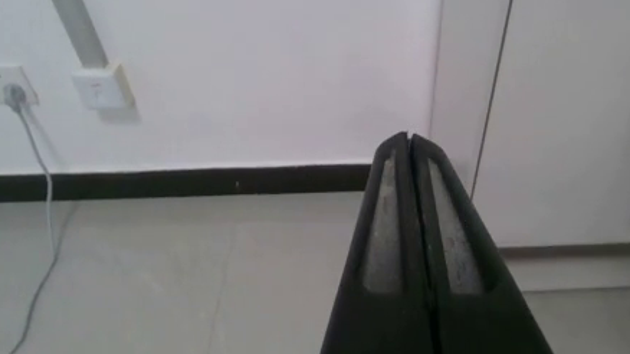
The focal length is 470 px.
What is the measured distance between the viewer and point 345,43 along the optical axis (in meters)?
0.62

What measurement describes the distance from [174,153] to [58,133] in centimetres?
16.5

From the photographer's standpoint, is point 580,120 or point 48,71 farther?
point 48,71

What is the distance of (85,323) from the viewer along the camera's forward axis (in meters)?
0.67

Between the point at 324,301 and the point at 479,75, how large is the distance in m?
0.39

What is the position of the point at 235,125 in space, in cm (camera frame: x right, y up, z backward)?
(-11.6, 7.6, -71.5)

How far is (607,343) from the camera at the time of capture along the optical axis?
0.58m

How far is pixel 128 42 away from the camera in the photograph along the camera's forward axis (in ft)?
2.08

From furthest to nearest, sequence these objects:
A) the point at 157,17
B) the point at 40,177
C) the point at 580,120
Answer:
the point at 40,177 > the point at 157,17 > the point at 580,120

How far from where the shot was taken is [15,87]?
686 millimetres

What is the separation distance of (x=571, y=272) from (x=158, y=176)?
637mm

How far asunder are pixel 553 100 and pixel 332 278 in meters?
0.39

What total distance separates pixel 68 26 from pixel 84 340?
1.311 feet

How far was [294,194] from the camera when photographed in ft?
2.57

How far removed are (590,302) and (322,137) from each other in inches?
17.87

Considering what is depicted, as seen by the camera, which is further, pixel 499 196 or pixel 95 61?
pixel 95 61

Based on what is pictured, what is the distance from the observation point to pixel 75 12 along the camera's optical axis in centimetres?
60.2

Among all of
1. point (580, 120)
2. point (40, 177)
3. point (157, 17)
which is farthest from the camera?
point (40, 177)

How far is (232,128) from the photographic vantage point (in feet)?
2.36

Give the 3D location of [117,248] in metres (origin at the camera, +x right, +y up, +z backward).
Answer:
(-0.294, -0.107, -0.744)

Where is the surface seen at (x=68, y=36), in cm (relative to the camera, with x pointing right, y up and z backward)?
(-30.5, 17.5, -61.8)

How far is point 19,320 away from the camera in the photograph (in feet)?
2.24
